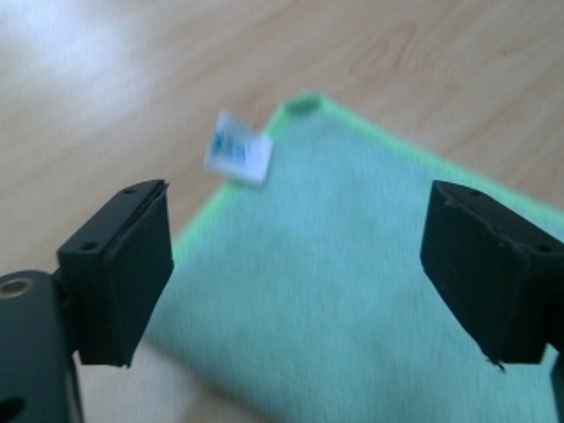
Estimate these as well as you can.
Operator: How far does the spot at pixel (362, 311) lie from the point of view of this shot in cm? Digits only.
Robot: 14
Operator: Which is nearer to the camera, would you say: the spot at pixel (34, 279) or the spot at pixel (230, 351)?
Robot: spot at pixel (34, 279)
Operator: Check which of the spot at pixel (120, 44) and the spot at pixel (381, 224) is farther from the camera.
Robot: spot at pixel (120, 44)
